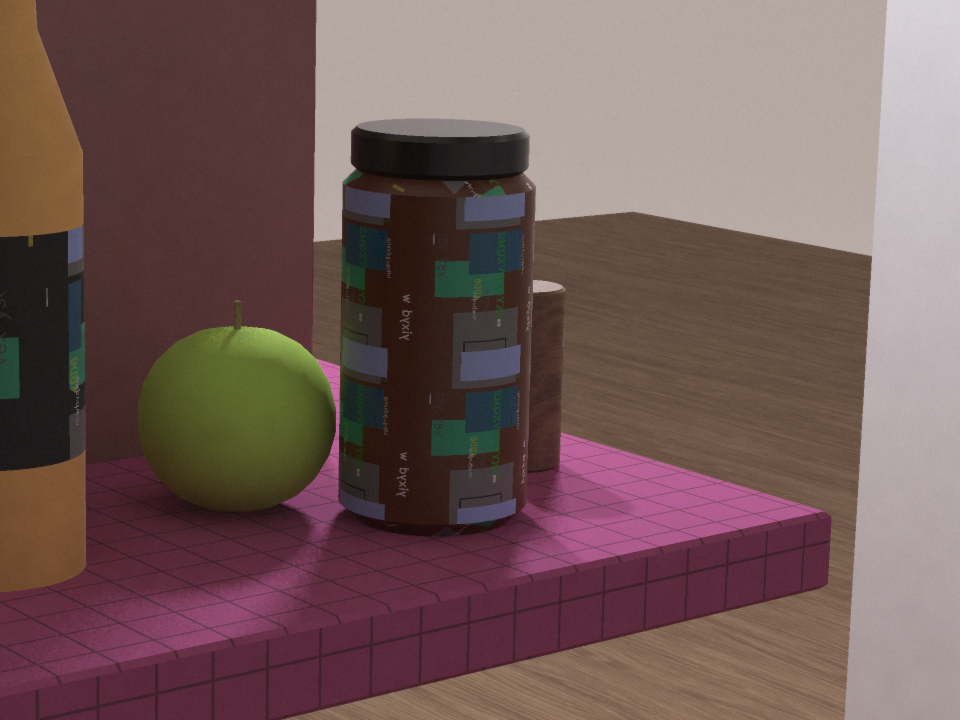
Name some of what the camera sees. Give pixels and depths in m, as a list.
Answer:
- jar (436, 325): 0.820 m

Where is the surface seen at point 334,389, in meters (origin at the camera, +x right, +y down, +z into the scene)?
(-0.065, 0.013, 1.072)

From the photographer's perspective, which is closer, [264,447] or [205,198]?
[264,447]

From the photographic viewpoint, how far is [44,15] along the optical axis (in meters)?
0.883

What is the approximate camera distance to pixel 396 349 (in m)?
0.824

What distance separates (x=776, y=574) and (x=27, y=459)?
28.1cm

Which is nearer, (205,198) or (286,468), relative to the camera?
(286,468)

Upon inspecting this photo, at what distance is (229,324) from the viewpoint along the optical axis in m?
0.964

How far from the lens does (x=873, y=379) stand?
7.688ft

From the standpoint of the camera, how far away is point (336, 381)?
3.571ft

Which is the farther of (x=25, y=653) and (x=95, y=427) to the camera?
(x=95, y=427)

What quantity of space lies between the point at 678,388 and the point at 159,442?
13.270ft

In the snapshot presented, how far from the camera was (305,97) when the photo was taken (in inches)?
38.21

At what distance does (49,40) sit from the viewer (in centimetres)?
88.6

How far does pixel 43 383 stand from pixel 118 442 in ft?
0.591

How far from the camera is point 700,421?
4.568 meters

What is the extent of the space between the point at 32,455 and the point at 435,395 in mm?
144

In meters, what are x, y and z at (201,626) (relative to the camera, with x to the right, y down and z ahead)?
(-0.086, 0.082, 0.736)
